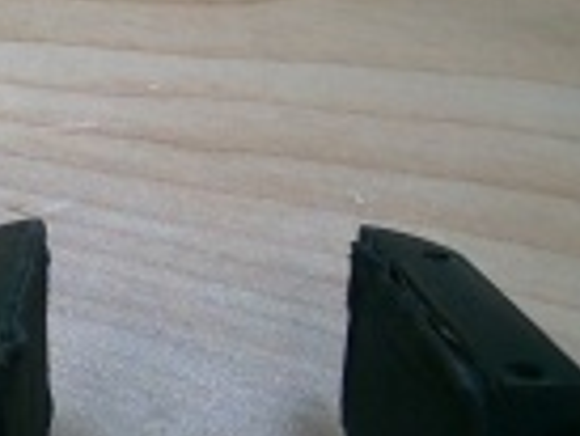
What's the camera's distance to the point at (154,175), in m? ~0.134 m.
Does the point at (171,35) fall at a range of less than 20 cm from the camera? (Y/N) Y.
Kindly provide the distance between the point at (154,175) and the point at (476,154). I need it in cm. ~4.8 cm.
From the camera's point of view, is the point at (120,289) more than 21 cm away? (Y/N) N.
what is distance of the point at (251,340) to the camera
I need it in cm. ~12.0 cm.
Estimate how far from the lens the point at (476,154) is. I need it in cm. ~14.4 cm.
